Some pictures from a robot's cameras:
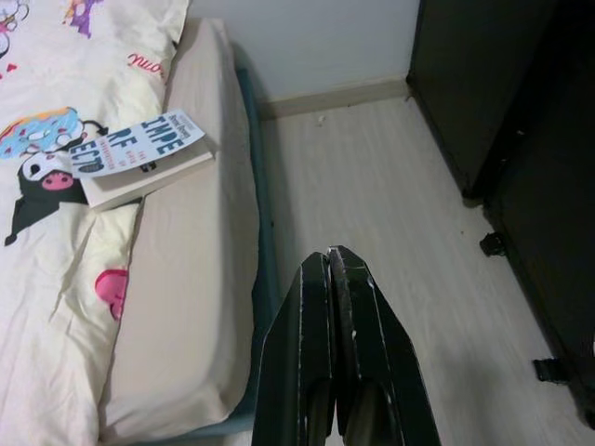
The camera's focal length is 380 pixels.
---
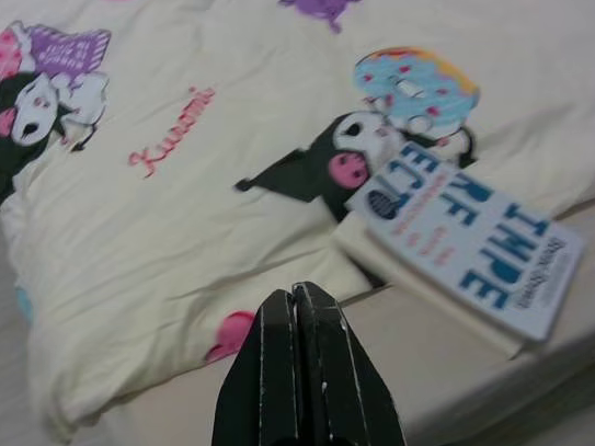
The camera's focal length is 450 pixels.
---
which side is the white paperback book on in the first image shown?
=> Left
